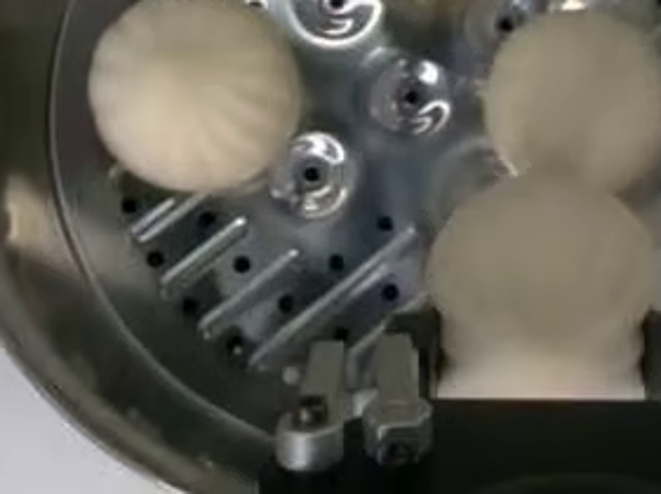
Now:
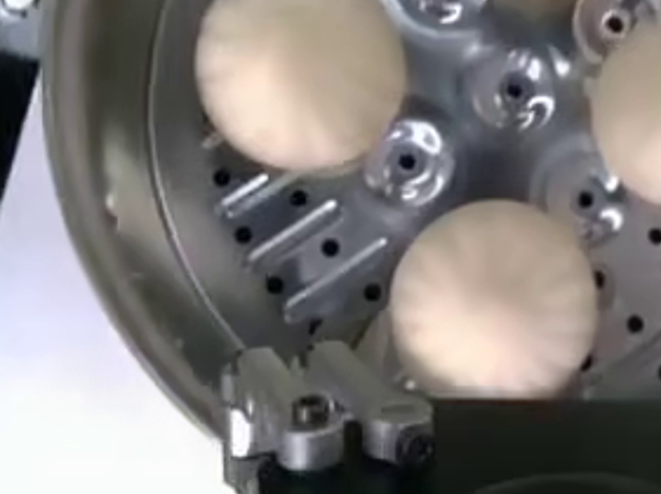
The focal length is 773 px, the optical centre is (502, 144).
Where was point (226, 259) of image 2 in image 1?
[140, 285]
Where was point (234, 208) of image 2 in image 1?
[143, 234]
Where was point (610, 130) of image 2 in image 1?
[504, 129]
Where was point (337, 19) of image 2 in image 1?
[225, 42]
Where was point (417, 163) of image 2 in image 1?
[321, 175]
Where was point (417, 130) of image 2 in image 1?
[318, 143]
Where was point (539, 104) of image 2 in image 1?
[436, 109]
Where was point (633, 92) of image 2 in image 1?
[523, 90]
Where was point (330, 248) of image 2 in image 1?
[241, 264]
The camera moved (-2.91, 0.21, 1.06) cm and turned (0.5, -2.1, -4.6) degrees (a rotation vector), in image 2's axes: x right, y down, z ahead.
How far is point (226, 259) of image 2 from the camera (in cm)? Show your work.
In image 1: (140, 285)
Lens distortion: small
Corrected for the turn = (140, 285) rotated by (-0.5, 2.1, 4.6) degrees = (163, 262)
Disparity in x = 163 - 226 = -63 px
Pixels from centre = 163 - 502 = -339 px
Depth = (focal length * move right - pixels from centre * move ahead) / disparity = (773 * (-2.91) - (-339) * 1.06) / (-63) = (-2249.43 - (-359.34)) / (-63) = -1890.09 / (-63) = 30.0 cm
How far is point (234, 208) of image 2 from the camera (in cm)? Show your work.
In image 1: (143, 234)
Lens distortion: small
Corrected for the turn = (143, 234) rotated by (-0.5, 2.1, 4.6) degrees = (170, 212)
Disparity in x = 170 - 234 = -64 px
Pixels from centre = 170 - 502 = -332 px
Depth = (focal length * move right - pixels from centre * move ahead) / disparity = (773 * (-2.91) - (-332) * 1.06) / (-64) = (-2249.43 - (-351.92)) / (-64) = -1897.51 / (-64) = 29.6 cm
